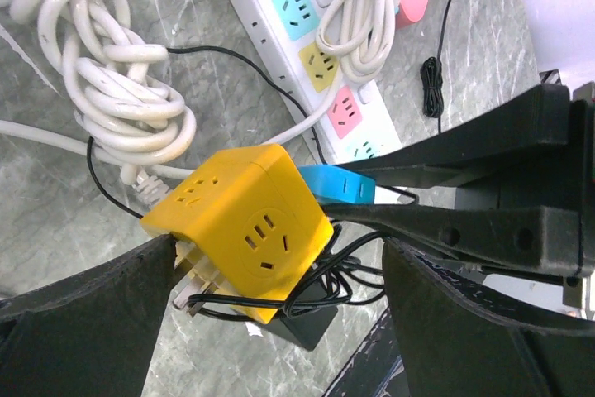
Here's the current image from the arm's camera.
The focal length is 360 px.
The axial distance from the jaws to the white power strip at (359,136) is 6 inches.
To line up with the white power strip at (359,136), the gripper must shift right.
